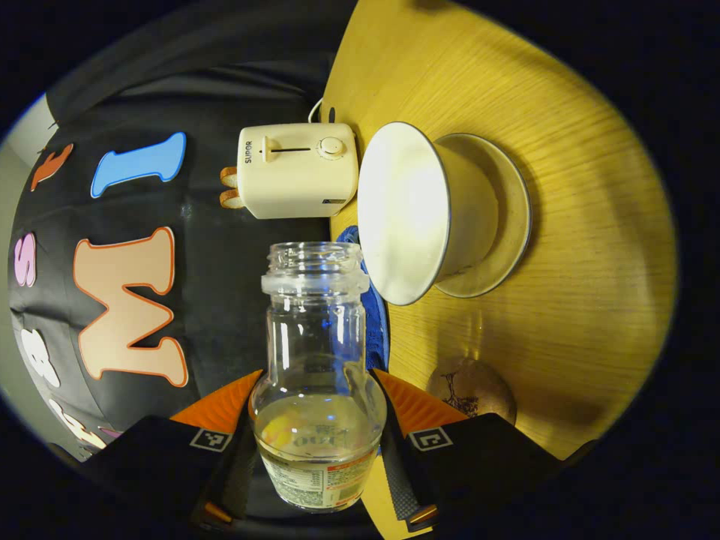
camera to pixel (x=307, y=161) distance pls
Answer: 25.6 centimetres
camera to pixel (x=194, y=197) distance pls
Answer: 36.5 centimetres
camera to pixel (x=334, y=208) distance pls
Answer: 35.5 centimetres
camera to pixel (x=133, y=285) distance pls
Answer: 30.7 centimetres
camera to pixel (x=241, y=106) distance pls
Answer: 39.7 centimetres
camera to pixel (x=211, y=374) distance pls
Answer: 36.9 centimetres
